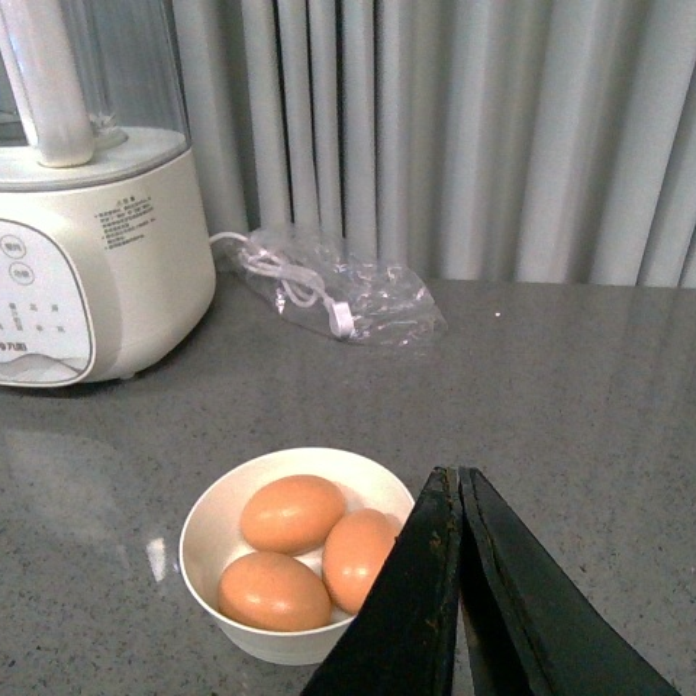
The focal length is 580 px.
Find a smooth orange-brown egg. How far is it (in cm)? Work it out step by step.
Pixel: (267, 590)
Endpoints: (220, 586), (328, 596)
Size in the image = √((328 - 220)² + (596 - 586)²) = 108 px
Actual size ≈ 5.1 cm
Distance from the camera = focal length · actual size / size in the image = 580 · 5.1 / 108 = 27.4 cm
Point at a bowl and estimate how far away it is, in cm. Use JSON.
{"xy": [212, 543], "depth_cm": 30.1}
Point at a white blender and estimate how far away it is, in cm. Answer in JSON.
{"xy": [73, 264], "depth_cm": 37.9}
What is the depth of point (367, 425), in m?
0.435
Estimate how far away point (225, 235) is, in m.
0.652
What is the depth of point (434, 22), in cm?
56.3
